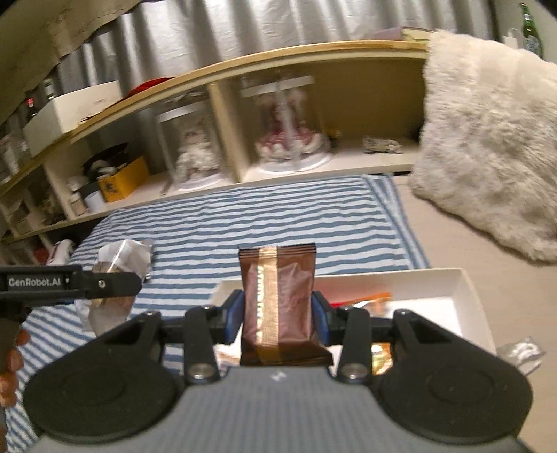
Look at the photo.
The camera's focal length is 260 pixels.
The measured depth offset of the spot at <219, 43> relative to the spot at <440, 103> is 0.293 metres.
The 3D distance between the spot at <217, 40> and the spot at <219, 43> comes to 0.012 metres.
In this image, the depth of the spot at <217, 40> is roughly 0.640 metres.
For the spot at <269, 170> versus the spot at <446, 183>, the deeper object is the spot at <269, 170>.
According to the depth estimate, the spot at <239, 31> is 0.619 metres from the camera.
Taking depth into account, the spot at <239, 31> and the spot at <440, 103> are 0.636 metres apart.
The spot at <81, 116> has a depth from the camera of 0.549 metres.
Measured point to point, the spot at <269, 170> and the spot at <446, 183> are 0.406 metres apart.
